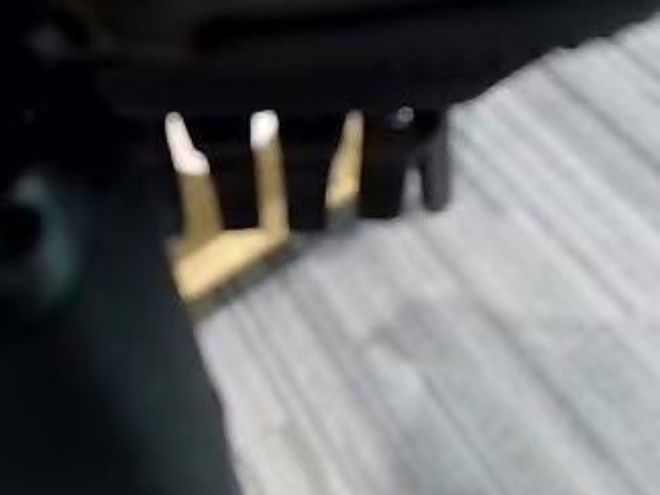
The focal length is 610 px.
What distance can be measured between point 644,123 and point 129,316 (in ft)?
2.223

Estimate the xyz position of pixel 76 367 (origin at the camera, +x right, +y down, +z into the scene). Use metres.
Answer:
(-0.031, 0.014, 0.073)

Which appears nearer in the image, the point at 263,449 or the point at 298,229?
the point at 298,229

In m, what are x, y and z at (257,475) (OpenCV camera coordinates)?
(-0.070, 0.218, 0.595)

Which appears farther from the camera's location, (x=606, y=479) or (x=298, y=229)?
(x=606, y=479)

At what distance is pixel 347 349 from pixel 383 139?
521 mm

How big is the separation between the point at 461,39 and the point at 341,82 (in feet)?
0.044

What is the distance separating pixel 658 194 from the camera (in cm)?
61.6

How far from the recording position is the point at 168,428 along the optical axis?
8.7 cm

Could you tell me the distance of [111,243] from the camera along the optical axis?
0.074m

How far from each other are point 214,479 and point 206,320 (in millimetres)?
582

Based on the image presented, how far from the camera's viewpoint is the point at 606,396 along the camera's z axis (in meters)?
0.561

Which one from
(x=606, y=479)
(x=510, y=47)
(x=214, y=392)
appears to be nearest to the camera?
(x=510, y=47)

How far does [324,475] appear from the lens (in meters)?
0.582

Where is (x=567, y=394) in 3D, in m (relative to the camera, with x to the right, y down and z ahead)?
(0.211, 0.130, 0.567)

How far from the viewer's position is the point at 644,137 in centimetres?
63.9

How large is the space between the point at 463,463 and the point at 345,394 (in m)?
0.123

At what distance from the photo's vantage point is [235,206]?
0.125m

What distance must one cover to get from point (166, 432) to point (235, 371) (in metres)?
0.566

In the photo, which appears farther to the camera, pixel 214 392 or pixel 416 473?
pixel 416 473

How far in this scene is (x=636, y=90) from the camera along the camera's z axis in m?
0.659

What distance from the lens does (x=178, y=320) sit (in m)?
0.090

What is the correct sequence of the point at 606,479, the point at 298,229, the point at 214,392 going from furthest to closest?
1. the point at 606,479
2. the point at 298,229
3. the point at 214,392
